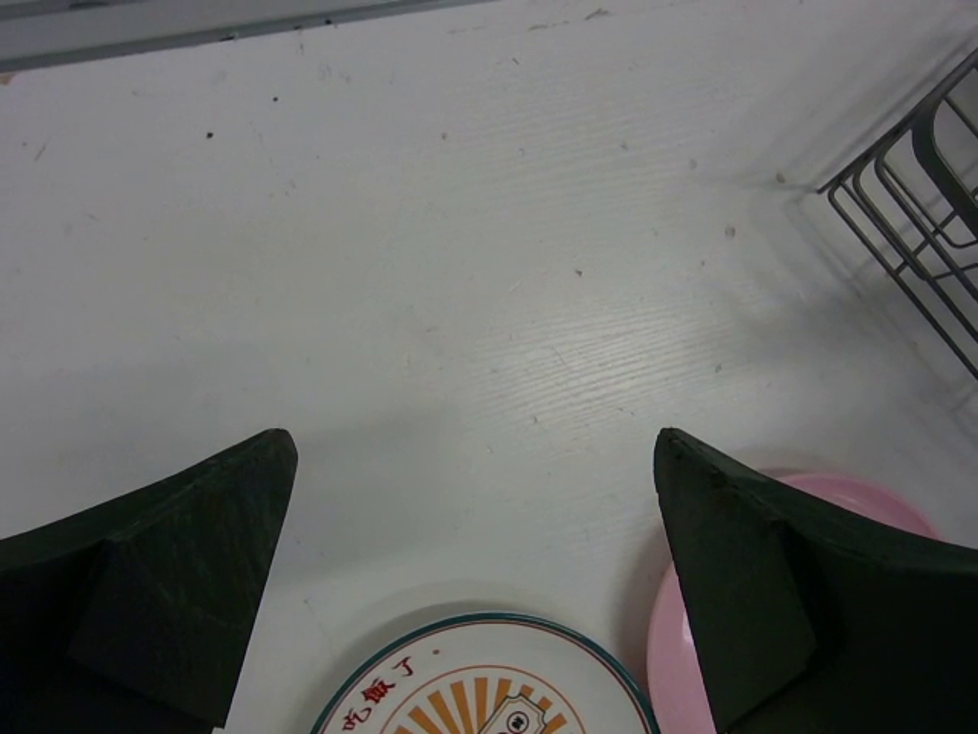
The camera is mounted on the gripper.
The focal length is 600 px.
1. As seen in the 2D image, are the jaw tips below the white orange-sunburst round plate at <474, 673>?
no
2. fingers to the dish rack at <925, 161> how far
24.3 cm
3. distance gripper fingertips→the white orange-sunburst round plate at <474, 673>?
22.7 cm
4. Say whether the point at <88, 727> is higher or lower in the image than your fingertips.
lower
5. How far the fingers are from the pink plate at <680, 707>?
26.7 cm
